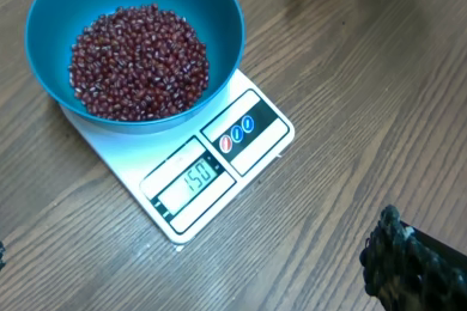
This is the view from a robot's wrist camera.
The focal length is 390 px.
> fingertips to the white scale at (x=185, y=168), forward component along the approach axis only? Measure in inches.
8.1 in
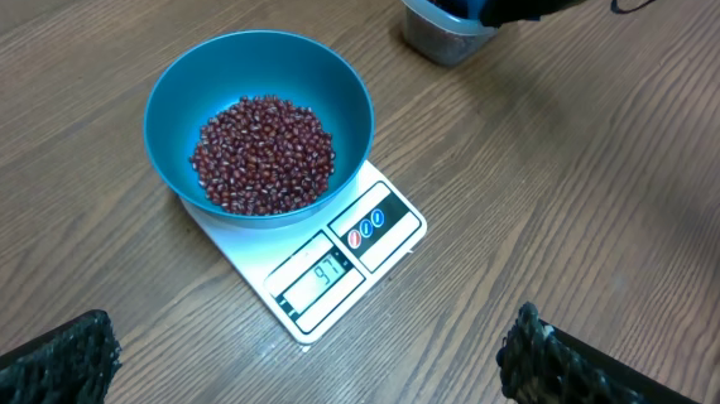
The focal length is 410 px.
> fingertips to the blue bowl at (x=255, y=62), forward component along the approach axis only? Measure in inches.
11.7 in
